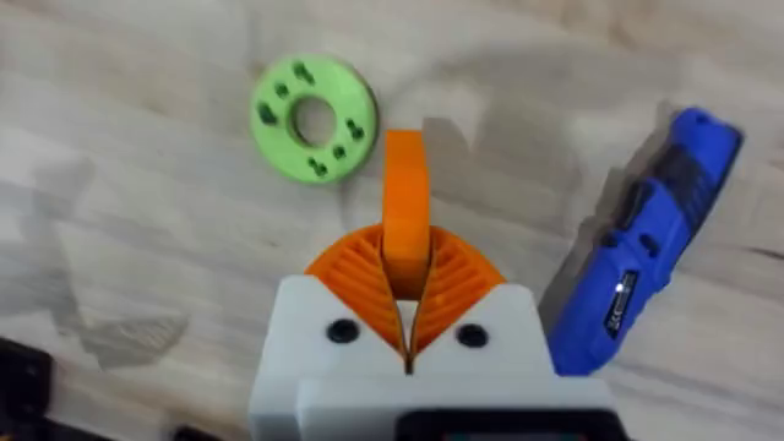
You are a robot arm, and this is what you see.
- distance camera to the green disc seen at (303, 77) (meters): 0.314
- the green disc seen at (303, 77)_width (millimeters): 91
